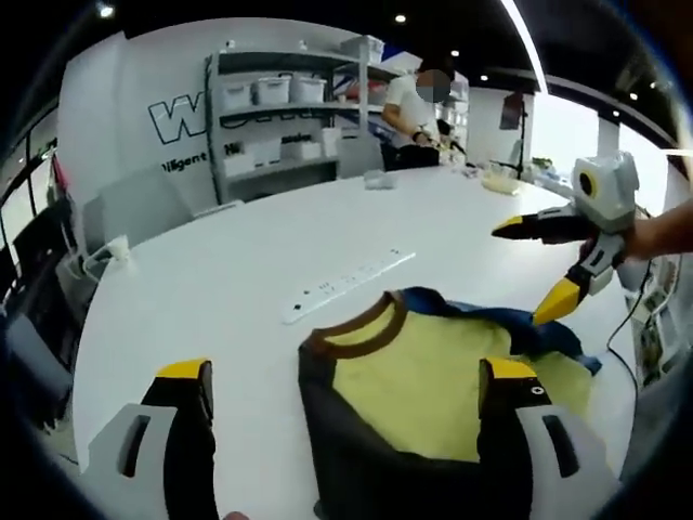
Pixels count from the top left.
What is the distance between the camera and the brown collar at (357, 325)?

Approx. 29.0 cm.

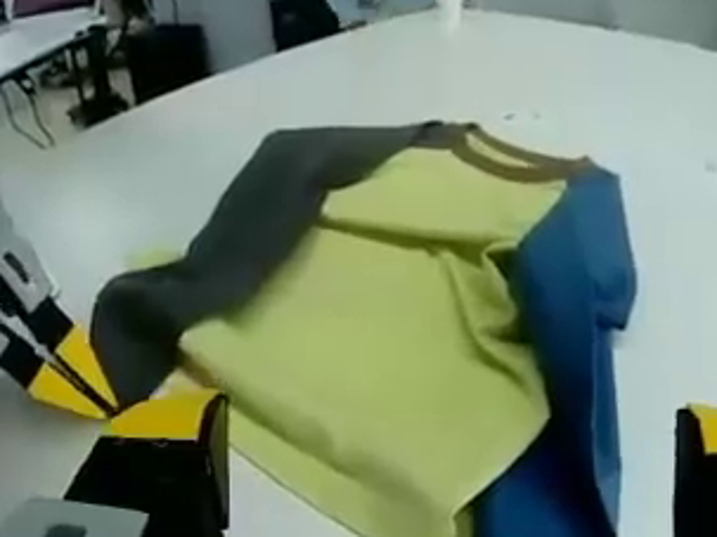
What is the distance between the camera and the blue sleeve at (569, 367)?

Approx. 20.3 cm.

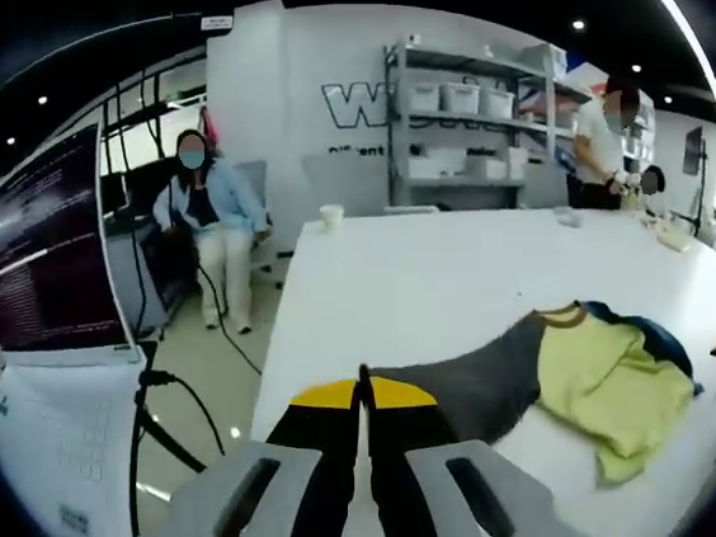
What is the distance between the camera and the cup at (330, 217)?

Approx. 81.6 cm.

